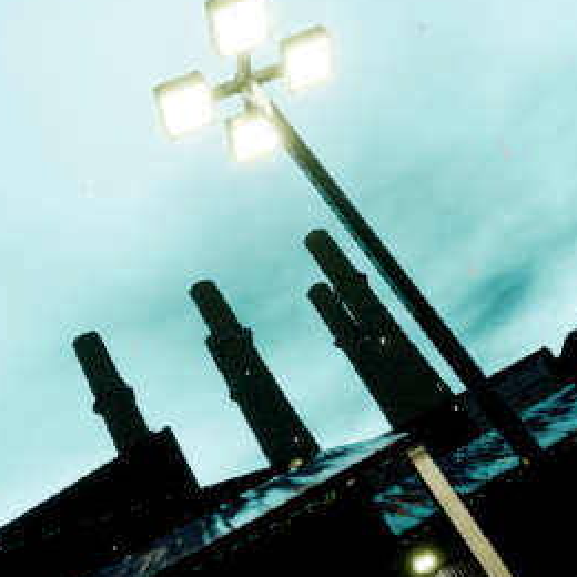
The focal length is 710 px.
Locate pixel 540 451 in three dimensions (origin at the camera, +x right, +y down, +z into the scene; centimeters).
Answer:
(236, 155, 639)

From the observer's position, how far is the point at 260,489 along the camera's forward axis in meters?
14.6

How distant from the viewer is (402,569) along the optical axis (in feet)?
47.4

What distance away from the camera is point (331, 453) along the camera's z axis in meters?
14.1

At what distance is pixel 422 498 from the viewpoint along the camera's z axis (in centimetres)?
1756

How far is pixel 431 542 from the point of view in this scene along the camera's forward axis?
67.8 feet

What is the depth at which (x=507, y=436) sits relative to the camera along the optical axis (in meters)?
6.57

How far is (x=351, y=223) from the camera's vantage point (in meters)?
8.07

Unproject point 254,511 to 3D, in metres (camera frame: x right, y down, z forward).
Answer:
(-0.49, 3.44, 10.58)

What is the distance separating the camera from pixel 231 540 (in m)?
9.22

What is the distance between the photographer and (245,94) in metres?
9.61

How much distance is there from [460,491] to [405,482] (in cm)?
540

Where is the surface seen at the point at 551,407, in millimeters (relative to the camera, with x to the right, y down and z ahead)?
(8086, 3729, 21057)
